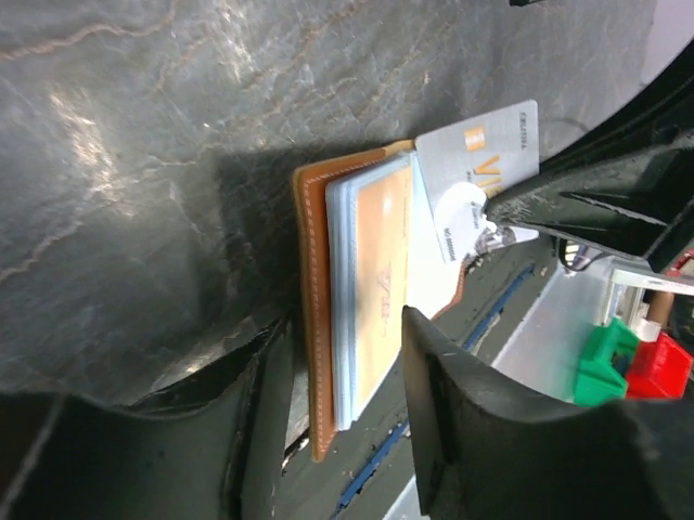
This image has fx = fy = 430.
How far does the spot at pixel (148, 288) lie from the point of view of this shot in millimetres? 115 millimeters
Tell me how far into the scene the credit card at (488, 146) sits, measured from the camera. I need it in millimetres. 194 millimeters
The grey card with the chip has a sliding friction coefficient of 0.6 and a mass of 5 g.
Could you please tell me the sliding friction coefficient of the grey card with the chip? It is 0.6.
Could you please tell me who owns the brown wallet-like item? I'm afraid the photo can't show who owns it.
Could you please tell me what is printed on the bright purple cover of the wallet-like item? Its cover is brown, not purple.
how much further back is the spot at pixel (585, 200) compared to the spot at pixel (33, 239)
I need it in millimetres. 112 millimeters
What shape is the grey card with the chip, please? Rectangular with rounded corners.
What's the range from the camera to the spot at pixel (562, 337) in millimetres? 588 millimeters
